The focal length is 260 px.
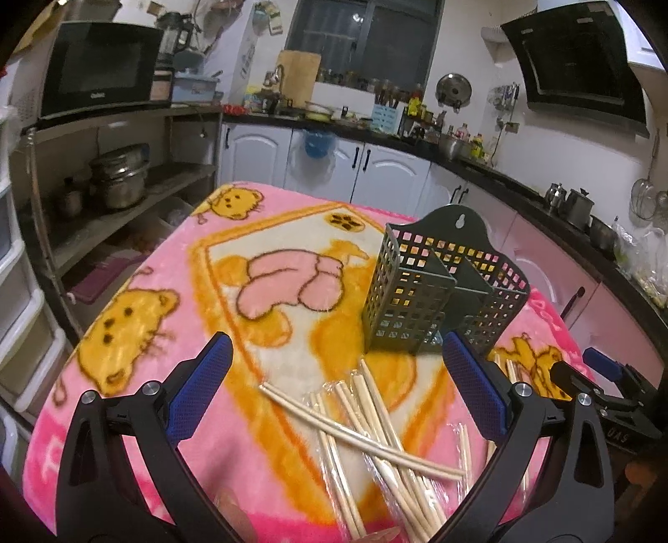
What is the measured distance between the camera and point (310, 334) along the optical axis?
27.6 centimetres

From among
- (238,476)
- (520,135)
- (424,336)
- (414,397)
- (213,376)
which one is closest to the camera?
(213,376)

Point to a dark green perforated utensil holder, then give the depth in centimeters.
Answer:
(443,288), 23.1 centimeters

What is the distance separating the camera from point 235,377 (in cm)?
20.8

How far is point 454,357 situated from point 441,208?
207 millimetres

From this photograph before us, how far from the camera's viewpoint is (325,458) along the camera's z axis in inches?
6.38

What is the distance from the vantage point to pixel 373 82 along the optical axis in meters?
1.594

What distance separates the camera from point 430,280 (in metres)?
0.225

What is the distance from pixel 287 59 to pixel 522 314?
2.044m

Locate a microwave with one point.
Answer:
(100, 71)

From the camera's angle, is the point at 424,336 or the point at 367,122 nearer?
the point at 424,336

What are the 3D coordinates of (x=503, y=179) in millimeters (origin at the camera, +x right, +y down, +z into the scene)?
(758, -386, 926)

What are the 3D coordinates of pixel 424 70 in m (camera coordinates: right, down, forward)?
(0.721, -1.553, 1.514)

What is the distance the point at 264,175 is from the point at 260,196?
93.9cm

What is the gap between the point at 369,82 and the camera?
1.601 meters

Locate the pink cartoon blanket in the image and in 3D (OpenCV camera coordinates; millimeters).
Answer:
(175, 301), at (-189, 42, 265)

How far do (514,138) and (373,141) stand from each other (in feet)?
3.293

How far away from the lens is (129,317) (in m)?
0.221

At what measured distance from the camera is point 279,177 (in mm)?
1428

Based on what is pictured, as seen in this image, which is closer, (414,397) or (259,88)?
(414,397)
